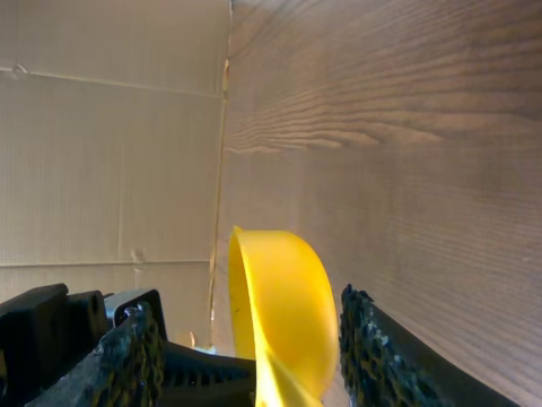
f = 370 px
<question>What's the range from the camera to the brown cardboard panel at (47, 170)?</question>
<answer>68.3 cm.</answer>
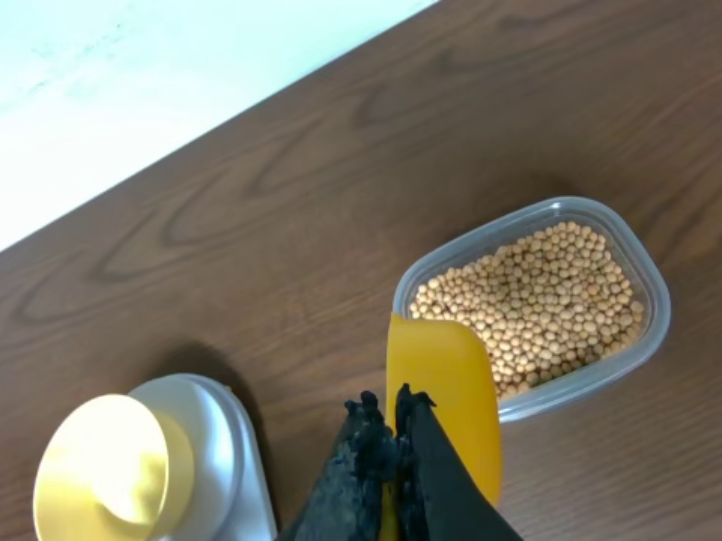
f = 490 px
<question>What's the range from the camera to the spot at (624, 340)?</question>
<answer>28.6 cm.</answer>
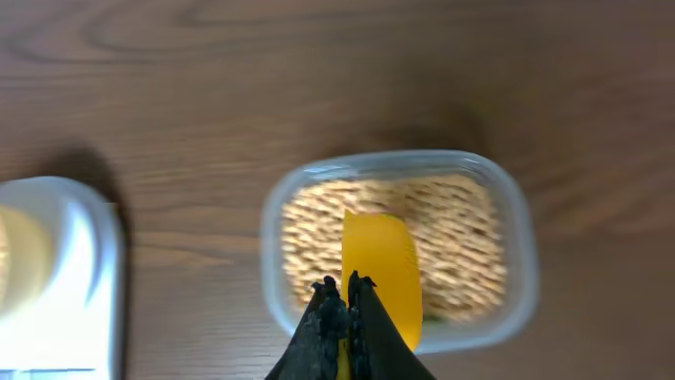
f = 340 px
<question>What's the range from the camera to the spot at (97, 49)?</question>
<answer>34.9 cm.</answer>
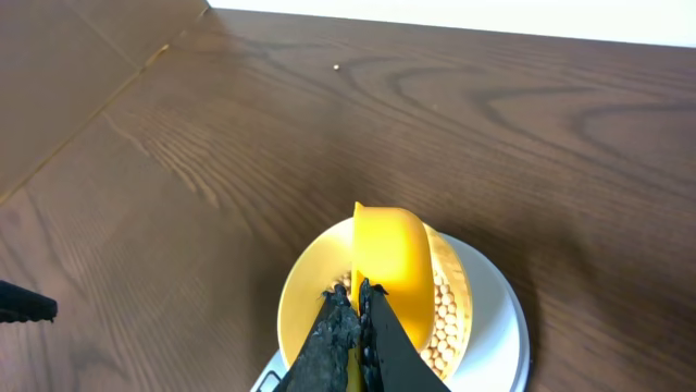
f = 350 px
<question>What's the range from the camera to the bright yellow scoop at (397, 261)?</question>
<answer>11.5 cm.</answer>
